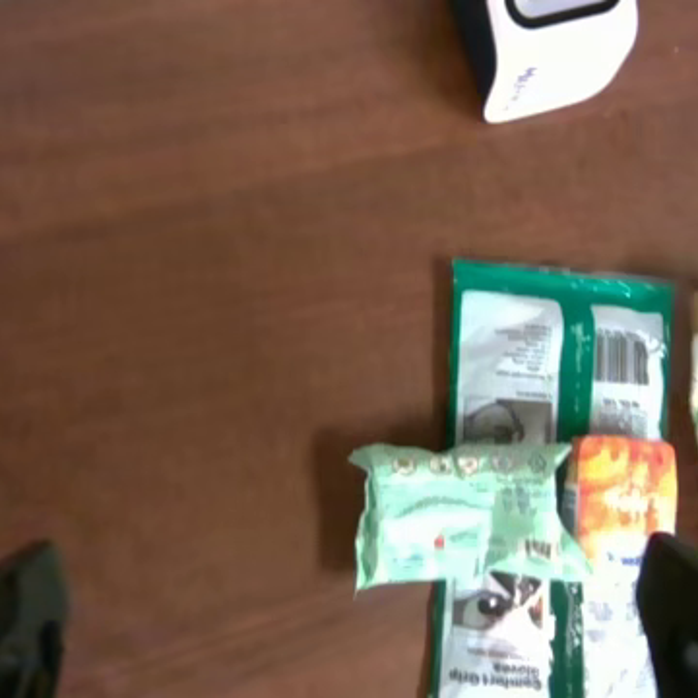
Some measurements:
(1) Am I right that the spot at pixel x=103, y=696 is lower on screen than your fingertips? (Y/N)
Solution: Y
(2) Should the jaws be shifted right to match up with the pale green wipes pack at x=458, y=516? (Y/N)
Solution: Y
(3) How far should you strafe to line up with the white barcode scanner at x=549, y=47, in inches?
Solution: right by 4.3 in
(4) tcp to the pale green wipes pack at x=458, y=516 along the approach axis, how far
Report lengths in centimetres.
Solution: 18.9 cm
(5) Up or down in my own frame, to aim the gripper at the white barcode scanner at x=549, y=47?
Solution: up
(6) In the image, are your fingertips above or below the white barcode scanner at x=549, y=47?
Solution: below
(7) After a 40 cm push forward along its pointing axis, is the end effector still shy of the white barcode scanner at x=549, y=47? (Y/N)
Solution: N
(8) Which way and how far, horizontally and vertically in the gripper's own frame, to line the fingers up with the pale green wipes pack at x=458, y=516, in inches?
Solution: right by 2.2 in, down by 6.0 in
